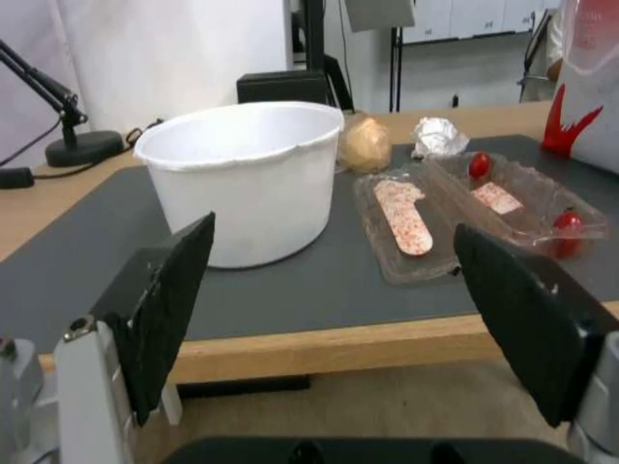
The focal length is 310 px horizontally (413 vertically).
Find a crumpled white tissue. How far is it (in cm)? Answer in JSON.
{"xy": [439, 136], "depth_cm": 51.4}
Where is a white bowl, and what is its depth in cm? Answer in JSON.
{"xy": [249, 174], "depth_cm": 26.7}
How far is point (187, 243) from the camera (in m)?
0.103
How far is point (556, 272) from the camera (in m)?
0.087
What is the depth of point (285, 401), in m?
1.132
